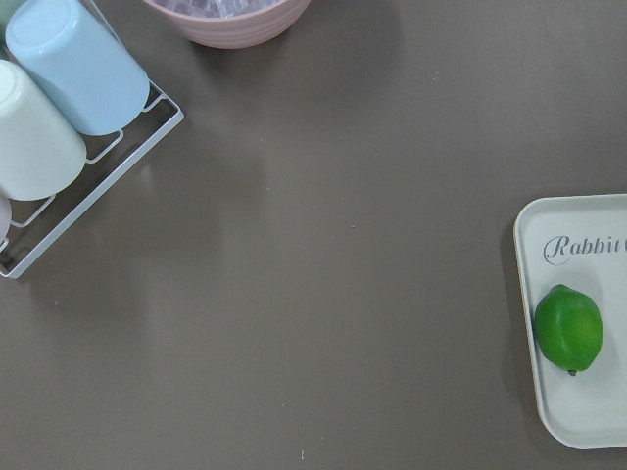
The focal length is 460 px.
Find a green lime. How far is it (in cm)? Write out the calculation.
Position in the image: (566, 320)
Edges: (548, 359), (589, 297)
Size in pixels = √((589 − 548)² + (359 − 297)²) = 74 px
Real size ≈ 6.2 cm
Distance from the camera = focal length × real size ÷ size in pixels = 460 × 6.2 ÷ 74 = 38.5 cm
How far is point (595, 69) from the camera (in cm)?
46.8
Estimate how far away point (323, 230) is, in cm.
43.2
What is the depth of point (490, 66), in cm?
46.8
